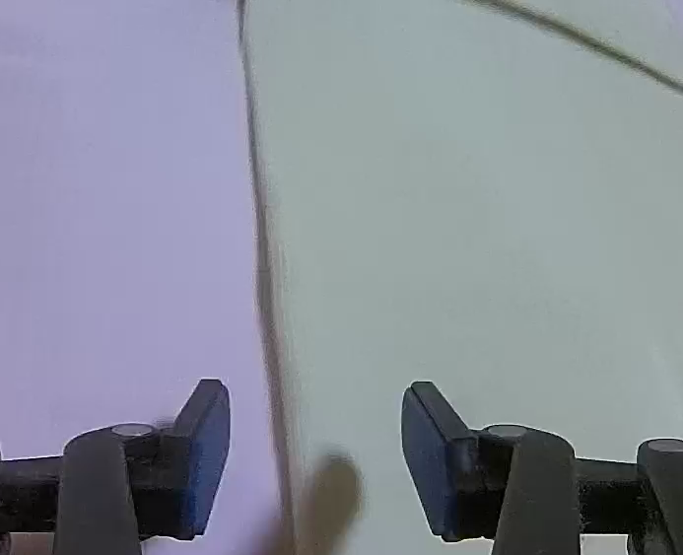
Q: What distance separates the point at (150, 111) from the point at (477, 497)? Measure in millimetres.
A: About 150 millimetres.
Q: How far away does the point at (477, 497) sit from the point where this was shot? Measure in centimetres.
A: About 10.6 centimetres.
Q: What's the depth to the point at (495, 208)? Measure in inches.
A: About 10.1 inches.
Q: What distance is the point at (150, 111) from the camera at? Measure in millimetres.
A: About 208 millimetres.
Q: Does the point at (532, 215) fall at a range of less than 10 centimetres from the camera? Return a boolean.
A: False
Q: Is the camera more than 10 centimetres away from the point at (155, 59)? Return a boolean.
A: True
